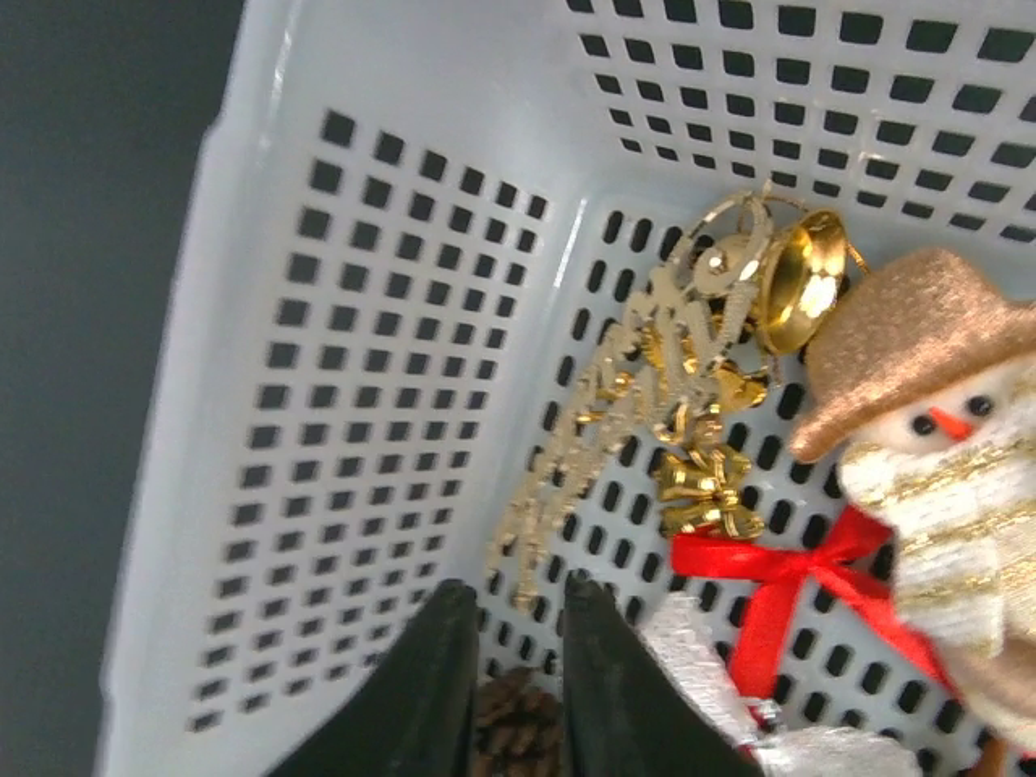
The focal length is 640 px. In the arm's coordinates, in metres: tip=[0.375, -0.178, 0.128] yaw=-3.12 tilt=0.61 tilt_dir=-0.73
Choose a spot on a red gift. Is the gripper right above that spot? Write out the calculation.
Red gift: pixel (858, 534)
Spot straight below the gripper: (686, 492)
Gap right in the picture ≈ 0.046 m
Gap up in the picture ≈ -0.008 m
Picture right, in the arm's axes = (cos(yaw), sin(yaw)) = (cos(-3.12), sin(-3.12)) = (-1.000, -0.022)
Picture up, in the arm's axes = (-sin(yaw), cos(yaw)) = (0.022, -1.000)
Move = gap right × picture right + gap up × picture up = 0.046 × (-1.000, -0.022) + (-0.008) × (0.022, -1.000) = (-0.046, 0.007) m
New position = tip + move = (0.375, -0.178) + (-0.046, 0.007) = (0.329, -0.171) m
Distance to move = √((-0.046)² + 0.007²) = 0.047 m
Lined up (within 0.02 m)? 0.047 ≥ 0.02, so no
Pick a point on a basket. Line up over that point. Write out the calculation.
Basket: pixel (441, 186)
Spot straight below the gripper: (686, 492)
Gap right in the picture ≈ -0.049 m
Gap up in the picture ≈ 0.082 m
Picture right, in the arm's axes = (cos(yaw), sin(yaw)) = (cos(-3.12), sin(-3.12)) = (-1.000, -0.022)
Picture up, in the arm's axes = (-sin(yaw), cos(yaw)) = (0.022, -1.000)
Move = gap right × picture right + gap up × picture up = -0.049 × (-1.000, -0.022) + 0.082 × (0.022, -1.000) = (0.051, -0.081) m
New position = tip + move = (0.375, -0.178) + (0.051, -0.081) = (0.426, -0.259) m
Distance to move = √(0.051² + (-0.081)²) = 0.096 m
Already lined up (within 0.02 m)? 0.096 ≥ 0.02, so no
